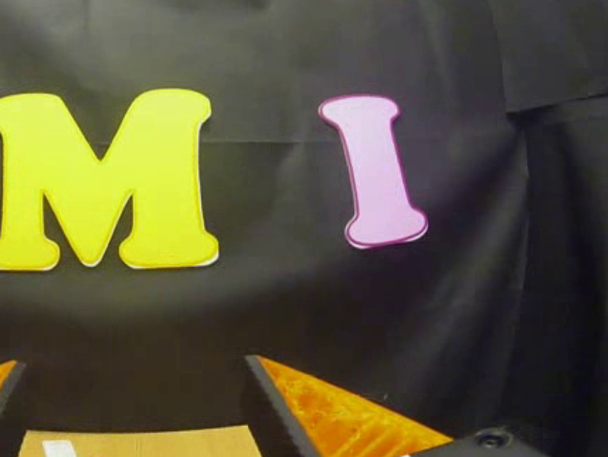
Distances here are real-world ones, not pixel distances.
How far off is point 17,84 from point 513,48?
3.404ft

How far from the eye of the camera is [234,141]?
2.313 feet

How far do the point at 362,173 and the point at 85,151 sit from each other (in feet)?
1.546

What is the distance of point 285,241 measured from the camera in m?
0.744

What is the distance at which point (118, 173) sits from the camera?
62.6 centimetres

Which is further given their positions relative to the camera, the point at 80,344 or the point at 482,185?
the point at 482,185

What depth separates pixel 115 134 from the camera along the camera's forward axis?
24.54 inches

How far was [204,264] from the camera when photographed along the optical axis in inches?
27.10

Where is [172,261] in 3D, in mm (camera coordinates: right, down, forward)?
(-196, 59, 667)

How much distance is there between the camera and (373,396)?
2.866 feet

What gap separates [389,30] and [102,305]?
790 mm

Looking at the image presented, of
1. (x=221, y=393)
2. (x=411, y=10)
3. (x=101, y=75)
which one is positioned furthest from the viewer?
(x=411, y=10)

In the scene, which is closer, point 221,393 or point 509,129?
point 221,393

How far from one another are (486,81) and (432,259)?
1.493ft

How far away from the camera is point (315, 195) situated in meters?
0.767

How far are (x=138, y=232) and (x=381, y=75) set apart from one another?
56.0 centimetres

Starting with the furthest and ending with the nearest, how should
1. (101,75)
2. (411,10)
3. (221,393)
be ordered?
(411,10), (221,393), (101,75)

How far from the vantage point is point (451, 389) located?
0.971 meters

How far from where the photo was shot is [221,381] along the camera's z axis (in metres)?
0.730

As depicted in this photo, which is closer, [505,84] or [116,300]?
[116,300]

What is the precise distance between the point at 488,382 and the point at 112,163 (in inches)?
40.68

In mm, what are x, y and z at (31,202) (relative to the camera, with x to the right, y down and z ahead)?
(-393, -36, 576)

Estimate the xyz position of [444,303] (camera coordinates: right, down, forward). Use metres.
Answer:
(0.304, 0.178, 0.919)
